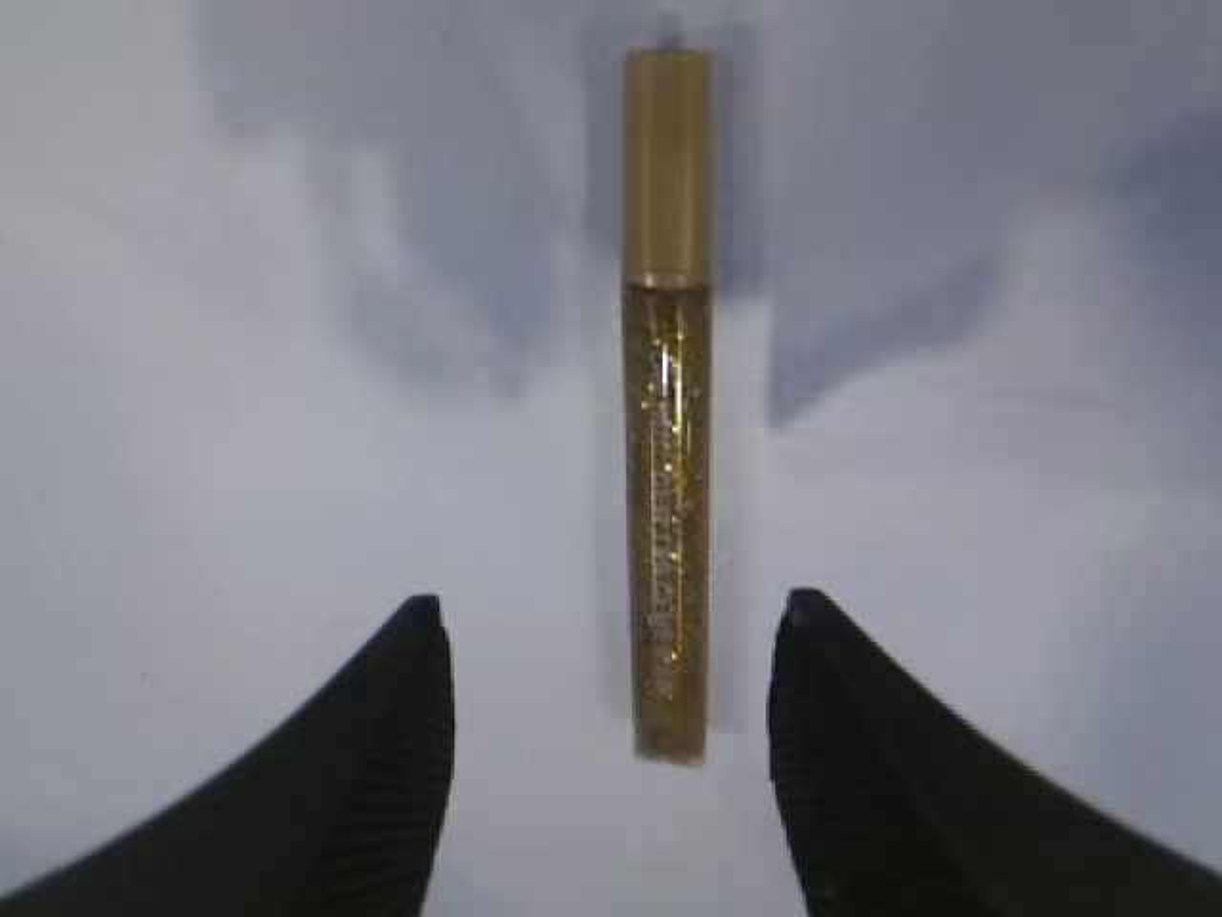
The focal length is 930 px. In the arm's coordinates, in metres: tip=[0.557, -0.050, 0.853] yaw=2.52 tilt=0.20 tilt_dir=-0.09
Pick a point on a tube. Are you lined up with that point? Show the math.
Tube: at (667, 402)
Going straight down, the gripper lands at: (641, 463)
Error right in the image: about 0.003 m
Error up in the image: about 0.011 m
Image right, in the arm's axes = (cos(yaw), sin(yaw)) = (cos(2.52), sin(2.52)) = (-0.813, 0.582)
Image up, in the arm's axes = (-sin(yaw), cos(yaw)) = (-0.582, -0.813)
Move = error right * image right + error up * image up = 0.003 * (-0.813, 0.582) + 0.011 * (-0.582, -0.813) = (-0.009, -0.007) m
Target = tip + move = (0.557, -0.050) + (-0.009, -0.007) = (0.548, -0.057) m
Distance to move = sqrt((-0.009)^2 + (-0.007)^2) = 0.011 m
Lined up (within 0.02 m)? 0.011 < 0.02, so yes
